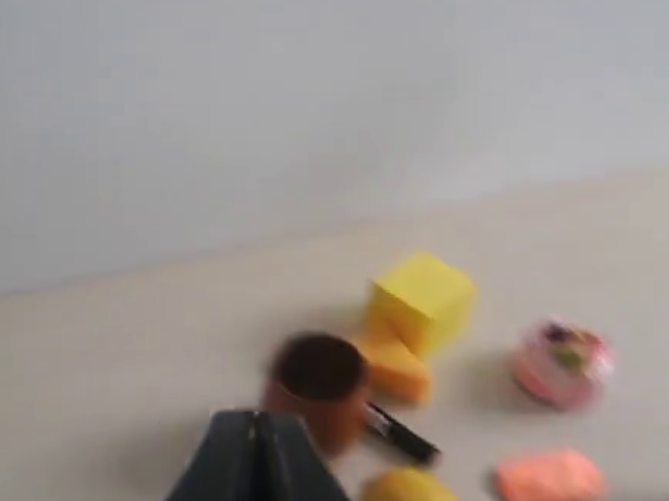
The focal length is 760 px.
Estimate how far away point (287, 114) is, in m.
0.636
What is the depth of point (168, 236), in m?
0.678
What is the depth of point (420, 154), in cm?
72.9
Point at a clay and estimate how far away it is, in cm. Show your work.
Position in the image: (547, 480)
Edges: (495, 492), (601, 474)
Span in the image = sqrt((601 - 495)^2 + (492 - 474)^2) = 108 px
Actual span: about 7.7 cm
Distance = focal length * actual span / span in the image = 760 * 7.7 / 108 = 54.2 cm
